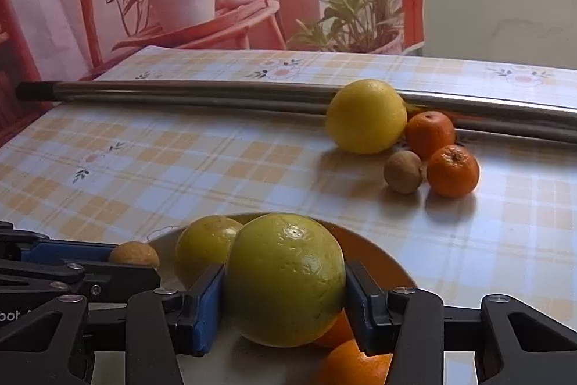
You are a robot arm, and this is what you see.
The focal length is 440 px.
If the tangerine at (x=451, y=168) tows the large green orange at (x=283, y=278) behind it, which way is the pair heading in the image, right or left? right
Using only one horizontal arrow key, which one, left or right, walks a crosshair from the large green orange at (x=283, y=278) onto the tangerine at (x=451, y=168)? right
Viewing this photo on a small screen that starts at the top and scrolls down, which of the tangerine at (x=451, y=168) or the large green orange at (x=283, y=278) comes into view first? the tangerine
